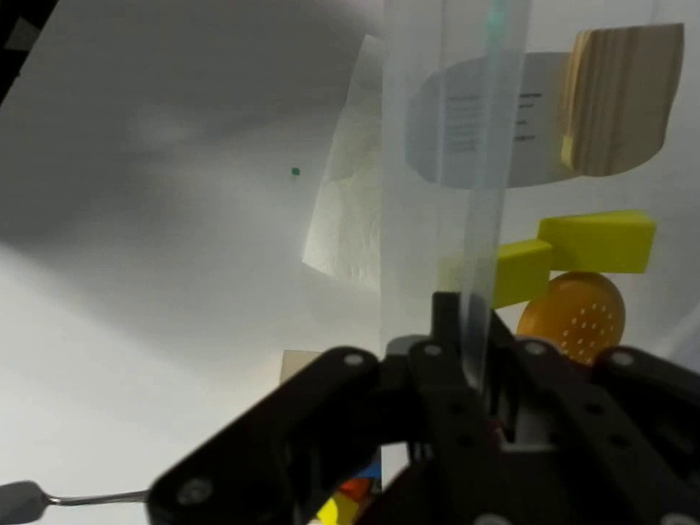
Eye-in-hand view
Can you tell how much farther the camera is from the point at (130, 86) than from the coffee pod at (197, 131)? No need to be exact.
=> I don't see a coffee pod.
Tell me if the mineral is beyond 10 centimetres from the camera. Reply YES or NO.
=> I can't find the mineral in this picture.
Is the point at (625, 440) less than 20 centimetres from the camera? Reply YES or NO.
=> YES
